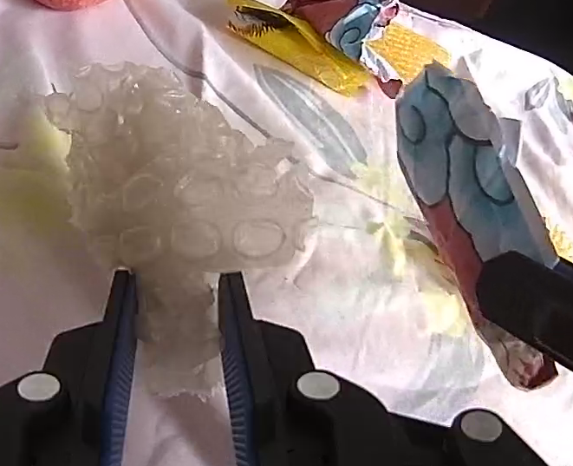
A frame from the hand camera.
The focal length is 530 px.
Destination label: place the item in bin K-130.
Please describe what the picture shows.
Black gripper fingers are positioned around a piece of translucent bubble wrap above a patterned white cloth, with colourful crumpled wrappers nearby.
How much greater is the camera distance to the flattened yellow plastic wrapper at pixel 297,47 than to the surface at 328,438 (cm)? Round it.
approx. 22 centimeters
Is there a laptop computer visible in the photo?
No, there is not.
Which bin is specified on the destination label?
The specified bin is K-130.
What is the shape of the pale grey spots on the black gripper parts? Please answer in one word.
Round
